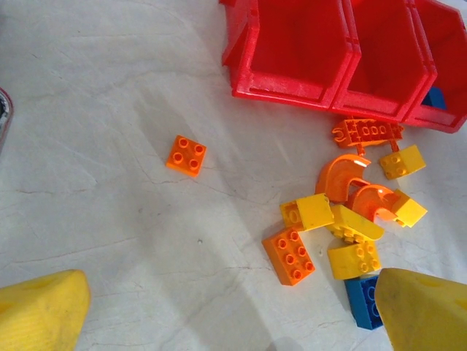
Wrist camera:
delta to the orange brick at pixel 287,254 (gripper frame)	2.2 inches right, then 4.5 inches down, then 5.7 inches forward
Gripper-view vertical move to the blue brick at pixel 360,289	down
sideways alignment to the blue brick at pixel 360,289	5.3 inches right
